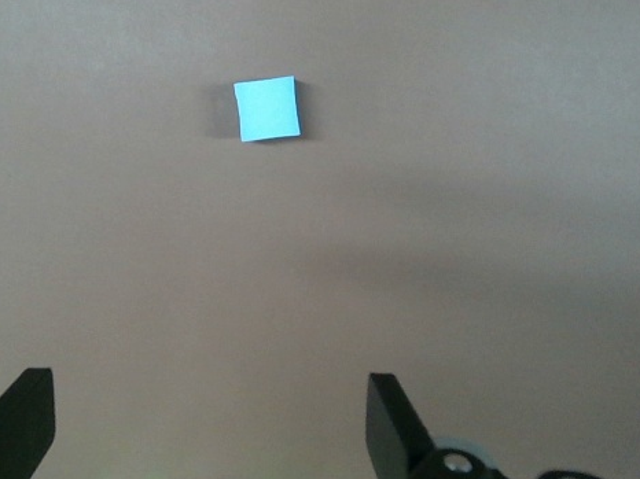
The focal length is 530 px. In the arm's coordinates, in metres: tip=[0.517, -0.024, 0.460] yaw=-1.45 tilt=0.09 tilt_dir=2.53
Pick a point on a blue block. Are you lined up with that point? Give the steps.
Blue block: at (267, 109)
Going straight down, the gripper lands at: (259, 194)
Gap right in the picture ≈ 0.012 m
Gap up in the picture ≈ 0.096 m
Picture right, in the arm's axes = (cos(yaw), sin(yaw)) = (cos(-1.45), sin(-1.45)) = (0.121, -0.993)
Picture up, in the arm's axes = (-sin(yaw), cos(yaw)) = (0.993, 0.121)
Move = gap right · picture right + gap up · picture up = 0.012 · (0.121, -0.993) + 0.096 · (0.993, 0.121) = (0.097, 0.000) m
Goal = tip + move = (0.517, -0.024) + (0.097, 0.000) = (0.614, -0.024) m
Distance to move = √(0.097² + 0.000²) = 0.097 m
Lined up (within 0.02 m)? 0.097 ≥ 0.02, so no
